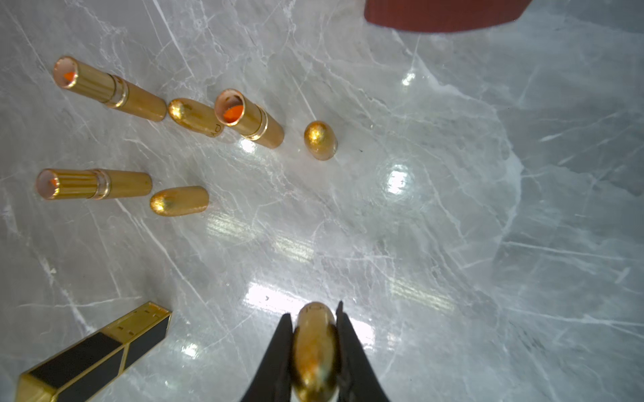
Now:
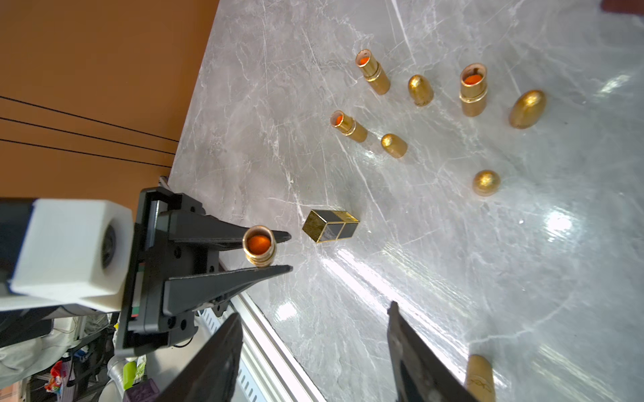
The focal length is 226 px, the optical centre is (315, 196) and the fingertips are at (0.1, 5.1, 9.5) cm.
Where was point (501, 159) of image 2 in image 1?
[313, 200]
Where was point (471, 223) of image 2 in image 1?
[299, 283]
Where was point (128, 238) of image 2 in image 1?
out of view
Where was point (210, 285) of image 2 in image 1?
out of view
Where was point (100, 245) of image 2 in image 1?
out of view
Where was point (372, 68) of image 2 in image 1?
[101, 87]
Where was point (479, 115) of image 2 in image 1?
[279, 145]
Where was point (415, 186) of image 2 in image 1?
[230, 247]
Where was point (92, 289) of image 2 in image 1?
out of view
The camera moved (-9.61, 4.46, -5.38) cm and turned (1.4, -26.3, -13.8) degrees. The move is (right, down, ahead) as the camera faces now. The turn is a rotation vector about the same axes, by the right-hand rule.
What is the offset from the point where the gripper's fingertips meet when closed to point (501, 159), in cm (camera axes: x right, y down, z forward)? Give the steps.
Match in image 1: (313, 200)
Lens distortion: small
Without the rotation = (313, 200) rotated by (-1.4, 26.3, 13.8) degrees = (421, 219)
Parallax in x = 421 - 501 = -80 px
Pixels from centre = 421 - 315 = 106 px
Depth = (focal length * move right - pixels from centre * move ahead) / parallax = (226 * (-9.61) - 106 * (-5.38)) / (-80) = (-2171.86 - (-570.28)) / (-80) = -1601.58 / (-80) = 20.0 cm
Right of the camera ~ 16.5 cm
Down from the camera ~ -3.0 cm
From the fingertips = (right, down, depth) - fingertips = (16.5, -3.0, 20.0) - (0.1, 5.1, 9.5) = (16.4, -8.1, 10.5) cm
Would the fingertips close on that exact spot? no
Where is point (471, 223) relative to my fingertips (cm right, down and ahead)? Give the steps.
Match in image 1: (299, 283)
Lens distortion: small
Without the rotation = (299, 283) rotated by (-1.4, 26.3, 13.8) degrees = (383, 301)
Parallax in x = 383 - 471 = -88 px
Pixels from centre = 383 - 315 = 68 px
Depth = (focal length * move right - pixels from centre * move ahead) / parallax = (226 * (-9.61) - 68 * (-5.38)) / (-88) = (-2171.86 - (-365.84)) / (-88) = -1806.02 / (-88) = 20.5 cm
Right of the camera ~ 14.2 cm
Down from the camera ~ 2.3 cm
From the fingertips = (right, down, depth) - fingertips = (14.2, 2.3, 20.5) - (0.1, 5.1, 9.5) = (14.1, -2.8, 11.0) cm
Would the fingertips close on that exact spot? no
